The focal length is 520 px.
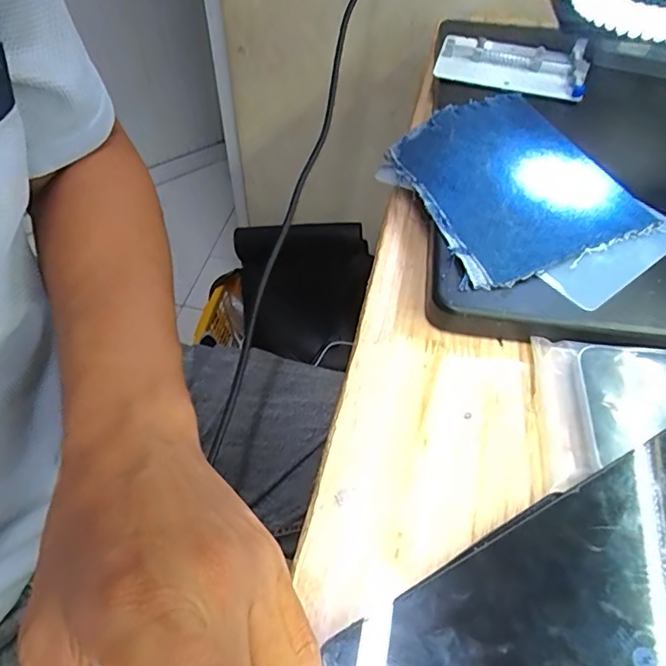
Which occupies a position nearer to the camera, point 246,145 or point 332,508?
point 332,508

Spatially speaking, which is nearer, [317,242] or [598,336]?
[598,336]

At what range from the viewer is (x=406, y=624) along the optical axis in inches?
7.67

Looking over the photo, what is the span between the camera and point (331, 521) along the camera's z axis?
237mm

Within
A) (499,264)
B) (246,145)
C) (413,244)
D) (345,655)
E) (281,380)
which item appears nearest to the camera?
(345,655)

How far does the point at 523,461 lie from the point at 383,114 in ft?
2.00

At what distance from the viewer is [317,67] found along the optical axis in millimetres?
664

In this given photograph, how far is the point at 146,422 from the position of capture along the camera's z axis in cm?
21.2

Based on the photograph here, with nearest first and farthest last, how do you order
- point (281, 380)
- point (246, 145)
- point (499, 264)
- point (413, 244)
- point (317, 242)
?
point (499, 264) < point (413, 244) < point (281, 380) < point (246, 145) < point (317, 242)

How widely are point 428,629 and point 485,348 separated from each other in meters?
0.15

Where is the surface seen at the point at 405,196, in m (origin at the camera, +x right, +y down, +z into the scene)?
(0.050, -0.095, 0.362)

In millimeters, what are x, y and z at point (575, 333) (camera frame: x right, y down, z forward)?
(131, 0, 282)

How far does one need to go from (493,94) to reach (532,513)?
1.068 feet

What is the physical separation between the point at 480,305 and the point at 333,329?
635mm

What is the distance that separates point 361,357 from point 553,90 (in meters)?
0.28

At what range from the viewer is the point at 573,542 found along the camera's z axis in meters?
0.21

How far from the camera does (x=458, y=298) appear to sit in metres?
0.29

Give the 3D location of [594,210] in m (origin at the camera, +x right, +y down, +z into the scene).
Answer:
(0.161, -0.076, 0.322)

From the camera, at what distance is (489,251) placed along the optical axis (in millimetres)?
302

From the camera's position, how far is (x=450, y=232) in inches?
12.43

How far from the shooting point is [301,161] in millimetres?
741

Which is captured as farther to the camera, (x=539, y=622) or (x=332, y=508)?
(x=332, y=508)

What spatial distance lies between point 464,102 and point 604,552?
0.33 meters
